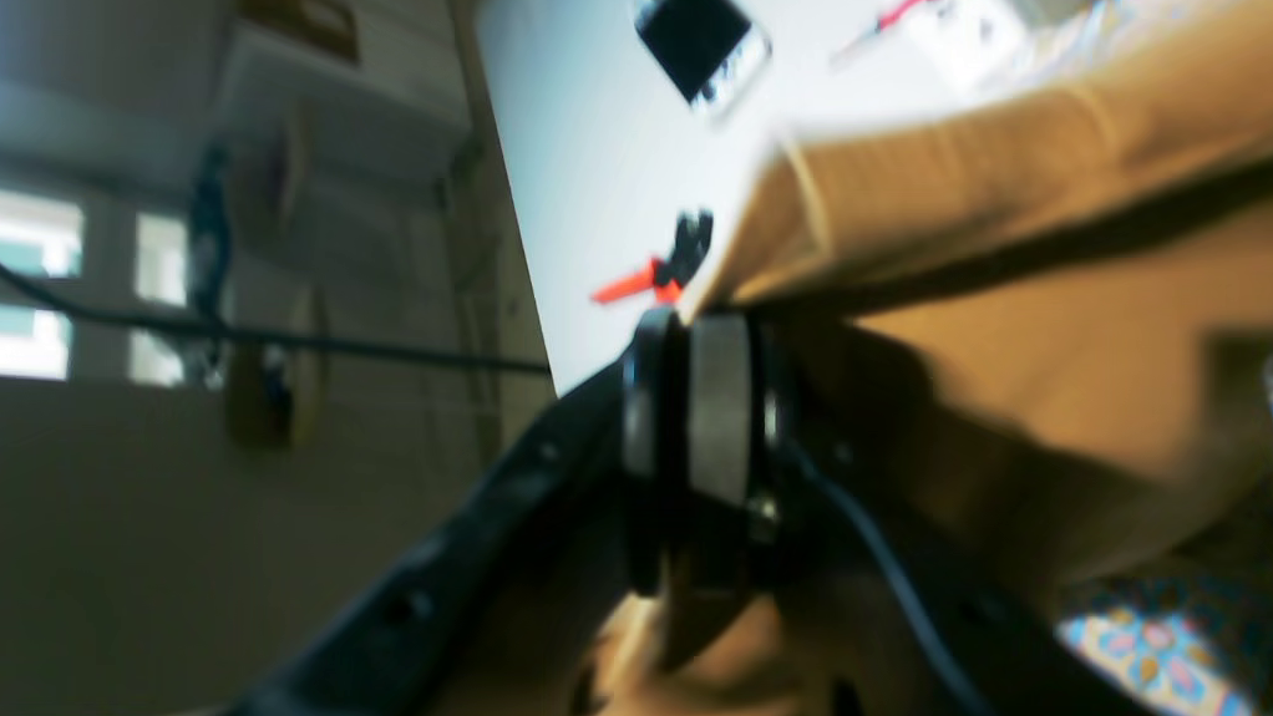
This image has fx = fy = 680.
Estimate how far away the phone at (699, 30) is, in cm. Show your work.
Real span: about 11.7 cm
Endpoints: (661, 66), (732, 1)
Apparent span = sqrt((732 - 661)^2 + (66 - 1)^2) = 96 px
Distance = focal length * real span / apparent span = 680 * 11.7 / 96 = 82.9 cm
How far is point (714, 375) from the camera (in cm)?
9.5
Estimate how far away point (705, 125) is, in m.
0.77
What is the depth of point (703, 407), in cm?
9.3
